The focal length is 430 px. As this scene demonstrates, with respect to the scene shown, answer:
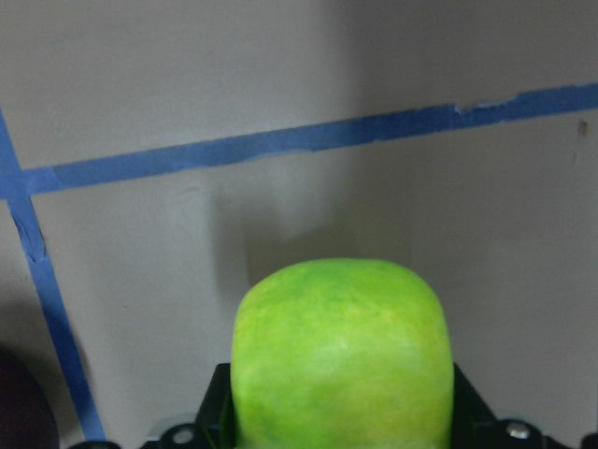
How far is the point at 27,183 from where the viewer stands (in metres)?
0.171

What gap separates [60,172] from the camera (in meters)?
0.170

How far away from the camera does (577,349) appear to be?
190 mm

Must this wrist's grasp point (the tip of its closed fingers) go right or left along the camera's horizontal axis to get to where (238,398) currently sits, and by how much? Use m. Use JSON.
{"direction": "left", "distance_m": 0.032}

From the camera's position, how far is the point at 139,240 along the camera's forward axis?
178 millimetres

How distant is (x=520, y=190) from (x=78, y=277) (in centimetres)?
18.4

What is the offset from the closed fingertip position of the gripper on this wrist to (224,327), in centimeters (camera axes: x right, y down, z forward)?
(-4.6, -1.3, 2.8)

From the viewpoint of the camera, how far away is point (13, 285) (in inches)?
7.21

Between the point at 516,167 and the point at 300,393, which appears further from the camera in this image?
the point at 516,167

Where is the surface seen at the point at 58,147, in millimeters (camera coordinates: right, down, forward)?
(-94, -30, 167)

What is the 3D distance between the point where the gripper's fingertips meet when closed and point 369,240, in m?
0.056

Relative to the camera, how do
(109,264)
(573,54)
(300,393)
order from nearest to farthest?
(300,393) < (573,54) < (109,264)

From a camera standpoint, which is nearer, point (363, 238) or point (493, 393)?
point (363, 238)

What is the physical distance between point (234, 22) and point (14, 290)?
14.3cm

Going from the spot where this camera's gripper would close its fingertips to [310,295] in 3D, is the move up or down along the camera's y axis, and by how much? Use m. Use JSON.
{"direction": "up", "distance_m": 0.035}

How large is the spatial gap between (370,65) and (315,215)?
60mm

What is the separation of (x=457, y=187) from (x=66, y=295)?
0.168 m

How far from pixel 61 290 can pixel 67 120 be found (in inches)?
2.81

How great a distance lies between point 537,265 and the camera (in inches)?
7.08

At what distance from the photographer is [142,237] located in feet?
0.581

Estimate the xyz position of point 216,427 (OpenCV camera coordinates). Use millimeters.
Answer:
(-23, 53, 115)

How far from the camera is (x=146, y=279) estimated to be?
182mm

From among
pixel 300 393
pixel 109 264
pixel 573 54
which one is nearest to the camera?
pixel 300 393

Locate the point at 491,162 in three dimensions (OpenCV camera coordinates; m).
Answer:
(0.074, -0.025, 0.168)

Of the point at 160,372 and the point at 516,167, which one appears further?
the point at 160,372

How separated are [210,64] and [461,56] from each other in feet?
0.300

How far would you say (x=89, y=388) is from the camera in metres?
0.197
